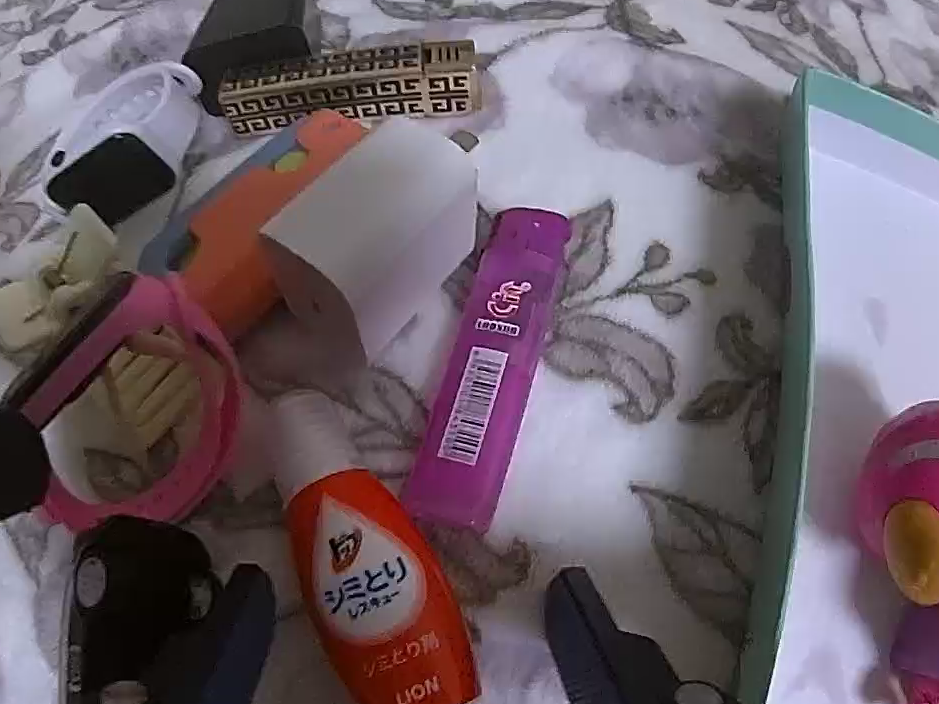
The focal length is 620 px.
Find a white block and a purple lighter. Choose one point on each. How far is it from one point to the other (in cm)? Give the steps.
White block: pixel (384, 232), depth: about 11.2 cm
Purple lighter: pixel (494, 362), depth: about 12.9 cm
Gap across the image: about 3.2 cm
Depth gap = 12.9 - 11.2 = 1.7 cm
Straight-line distance = sqrt(gap across the image^2 + depth gap^2) = sqrt(3.2^2 + 1.7^2) = 3.6 cm
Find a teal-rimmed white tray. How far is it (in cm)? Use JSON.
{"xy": [804, 272], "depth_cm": 10.9}
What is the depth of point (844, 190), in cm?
14.1
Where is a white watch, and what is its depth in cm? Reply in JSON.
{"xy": [124, 152], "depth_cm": 15.1}
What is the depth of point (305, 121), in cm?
15.2
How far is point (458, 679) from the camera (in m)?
0.104
